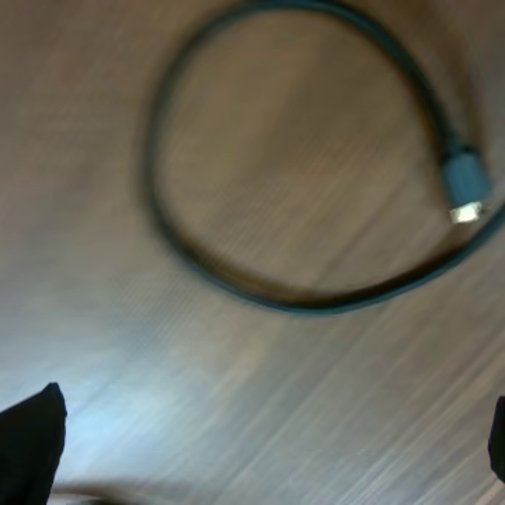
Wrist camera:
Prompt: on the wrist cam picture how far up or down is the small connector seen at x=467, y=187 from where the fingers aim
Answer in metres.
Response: Up 0.020 meters

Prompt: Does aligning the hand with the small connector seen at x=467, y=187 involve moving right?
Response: Yep

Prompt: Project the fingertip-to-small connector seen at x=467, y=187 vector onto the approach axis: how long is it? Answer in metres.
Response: 0.101 meters

